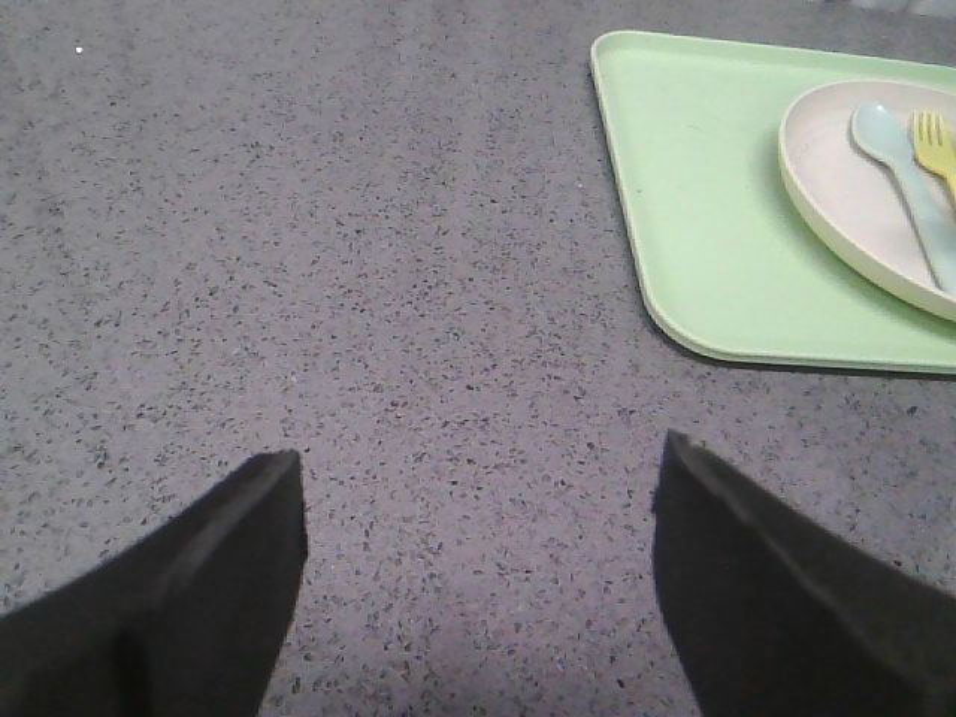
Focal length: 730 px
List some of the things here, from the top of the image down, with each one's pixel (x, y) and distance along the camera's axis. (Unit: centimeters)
light blue spoon: [877, 133]; 43.9 cm
white plate: [847, 197]; 40.9 cm
green tray: [729, 269]; 36.2 cm

